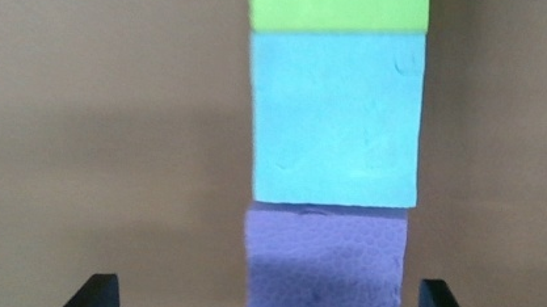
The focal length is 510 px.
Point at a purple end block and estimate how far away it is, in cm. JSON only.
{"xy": [327, 284], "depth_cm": 18.3}
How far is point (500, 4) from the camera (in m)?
0.217
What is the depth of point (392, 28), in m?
0.165
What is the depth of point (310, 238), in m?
0.181
